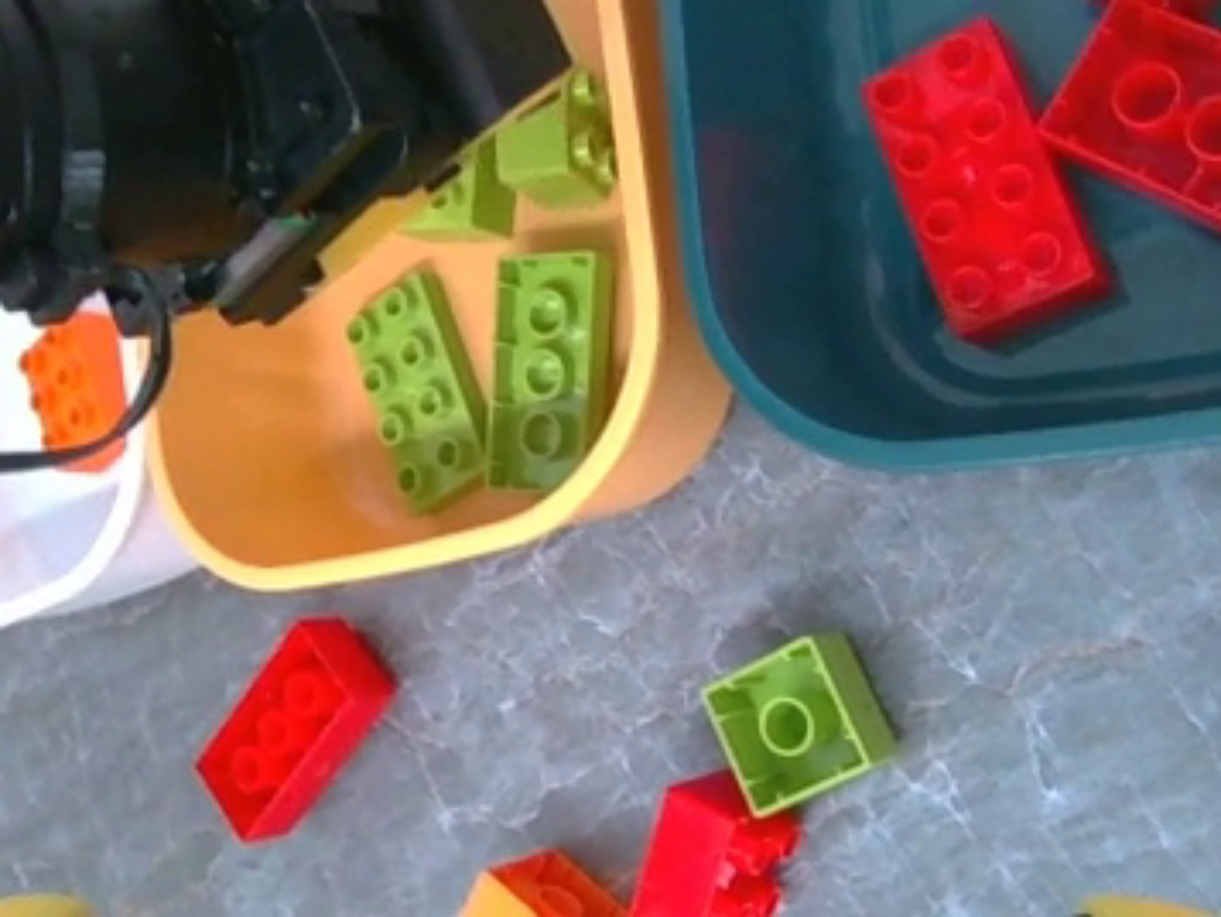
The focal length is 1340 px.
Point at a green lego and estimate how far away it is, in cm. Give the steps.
Location: (802, 720)
Edges: (730, 755), (872, 687)
Apparent size = sqrt((872 - 730)^2 + (755 - 687)^2) = 157 px
Real size ≈ 3.6 cm
Distance = focal length * real size / apparent size = 1340 * 3.6 / 157 = 30.7 cm
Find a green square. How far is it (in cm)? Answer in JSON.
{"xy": [555, 295], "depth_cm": 35.1}
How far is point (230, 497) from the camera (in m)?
0.367
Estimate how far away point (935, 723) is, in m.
0.305
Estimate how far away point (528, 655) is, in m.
0.369
